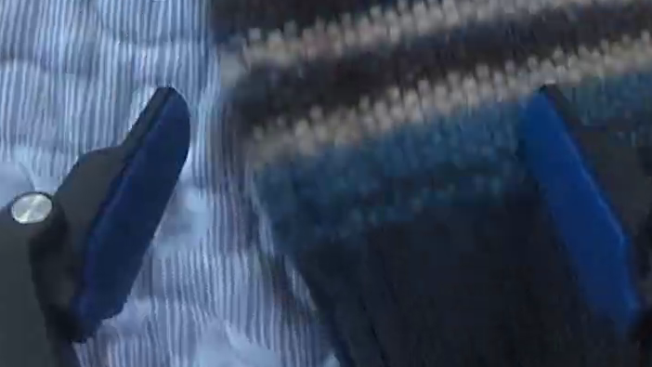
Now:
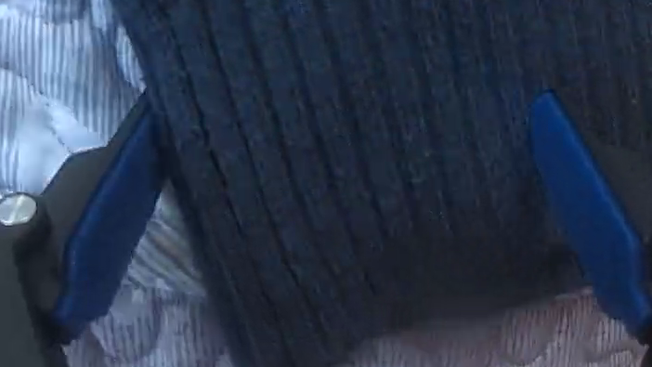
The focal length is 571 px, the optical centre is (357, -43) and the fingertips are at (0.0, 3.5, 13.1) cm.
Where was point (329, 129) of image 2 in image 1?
[492, 350]
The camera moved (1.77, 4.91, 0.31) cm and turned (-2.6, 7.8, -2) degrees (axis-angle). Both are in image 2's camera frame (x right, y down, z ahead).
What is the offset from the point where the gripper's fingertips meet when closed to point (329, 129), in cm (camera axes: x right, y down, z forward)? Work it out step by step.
Match in image 1: (492, 350)
Lens distortion: too large to triangulate
Depth by eye ≈ 10.8 cm
Right of the camera = (x − centre x) × depth / focal length = (329 − 357) × 10.8 / 571 = -0.5 cm
Down from the camera = (y − centre y) × depth / focal length = (129 − (-43)) × 10.8 / 571 = 3.3 cm
From the fingertips = (right, down, depth) − fingertips = (-0.5, 3.3, 10.8) − (0.0, 3.5, 13.1) = (-0.5, -0.2, -2.3) cm
Between the fingers? yes
